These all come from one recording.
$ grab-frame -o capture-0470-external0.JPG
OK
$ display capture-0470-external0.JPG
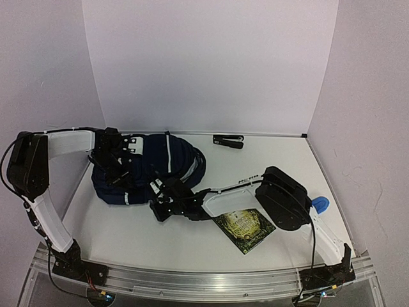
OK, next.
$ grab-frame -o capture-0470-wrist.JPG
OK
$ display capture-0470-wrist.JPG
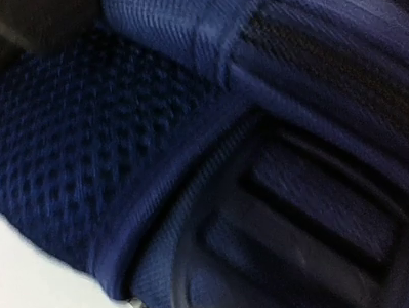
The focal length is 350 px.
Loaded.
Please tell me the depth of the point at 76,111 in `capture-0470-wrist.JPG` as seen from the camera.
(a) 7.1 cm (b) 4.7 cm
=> a
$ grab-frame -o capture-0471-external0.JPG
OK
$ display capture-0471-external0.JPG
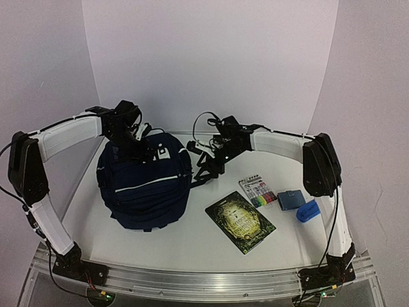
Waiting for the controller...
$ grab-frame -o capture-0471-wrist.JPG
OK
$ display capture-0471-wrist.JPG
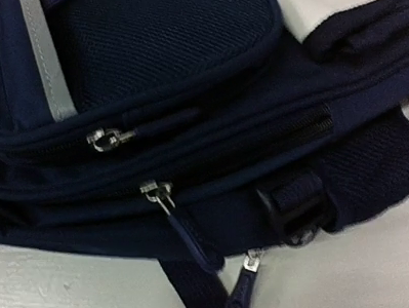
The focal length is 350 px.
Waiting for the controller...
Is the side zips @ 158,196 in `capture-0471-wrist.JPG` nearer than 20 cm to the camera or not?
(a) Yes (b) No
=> a
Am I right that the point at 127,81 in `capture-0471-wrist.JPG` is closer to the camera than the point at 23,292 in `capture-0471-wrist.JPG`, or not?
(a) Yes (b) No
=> a
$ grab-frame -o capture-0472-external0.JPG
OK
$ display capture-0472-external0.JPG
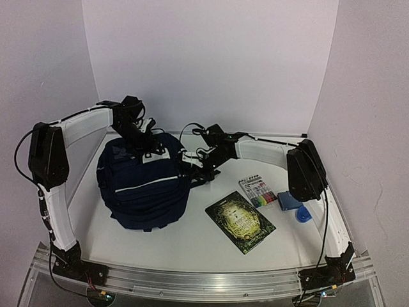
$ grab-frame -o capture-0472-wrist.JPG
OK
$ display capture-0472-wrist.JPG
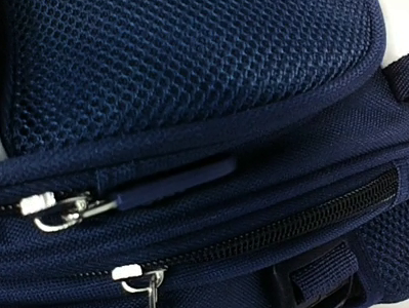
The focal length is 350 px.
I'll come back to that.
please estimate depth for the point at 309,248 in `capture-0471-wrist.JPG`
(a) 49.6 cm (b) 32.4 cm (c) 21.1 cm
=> c
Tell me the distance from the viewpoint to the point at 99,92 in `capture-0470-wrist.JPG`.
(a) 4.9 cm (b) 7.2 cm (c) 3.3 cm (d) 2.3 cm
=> b
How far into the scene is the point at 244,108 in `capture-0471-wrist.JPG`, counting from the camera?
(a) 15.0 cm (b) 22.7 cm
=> a
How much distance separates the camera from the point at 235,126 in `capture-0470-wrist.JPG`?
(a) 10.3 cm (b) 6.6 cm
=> b
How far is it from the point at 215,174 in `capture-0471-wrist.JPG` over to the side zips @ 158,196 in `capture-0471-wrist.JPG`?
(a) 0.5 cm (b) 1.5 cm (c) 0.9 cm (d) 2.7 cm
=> d
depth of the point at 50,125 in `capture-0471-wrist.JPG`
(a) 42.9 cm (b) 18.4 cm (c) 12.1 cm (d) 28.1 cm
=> c
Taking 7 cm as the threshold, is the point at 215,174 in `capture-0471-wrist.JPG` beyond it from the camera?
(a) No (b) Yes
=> b
